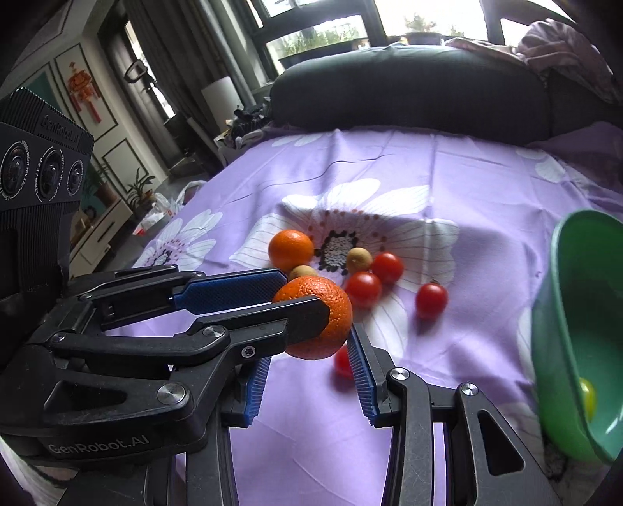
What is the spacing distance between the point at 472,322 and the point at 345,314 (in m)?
0.118

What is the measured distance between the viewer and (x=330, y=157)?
0.391 meters

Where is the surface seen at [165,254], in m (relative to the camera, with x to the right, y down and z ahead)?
(-0.258, -0.023, 0.373)

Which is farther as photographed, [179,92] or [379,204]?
[179,92]

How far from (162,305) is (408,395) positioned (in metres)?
0.111

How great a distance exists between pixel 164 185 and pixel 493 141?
2596 mm

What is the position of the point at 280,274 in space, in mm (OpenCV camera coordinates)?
(-16, 4, 124)

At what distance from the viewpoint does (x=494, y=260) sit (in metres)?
0.161

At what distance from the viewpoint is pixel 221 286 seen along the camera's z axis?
0.359ft

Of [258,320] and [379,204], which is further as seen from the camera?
[379,204]

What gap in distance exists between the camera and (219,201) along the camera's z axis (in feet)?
1.401

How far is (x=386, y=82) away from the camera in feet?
1.331

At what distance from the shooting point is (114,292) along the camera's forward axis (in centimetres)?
8.3

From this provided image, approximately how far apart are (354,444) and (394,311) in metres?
0.113

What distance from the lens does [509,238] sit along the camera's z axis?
160 millimetres

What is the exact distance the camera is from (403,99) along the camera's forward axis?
40.8 cm

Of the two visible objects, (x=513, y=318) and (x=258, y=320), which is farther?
(x=513, y=318)
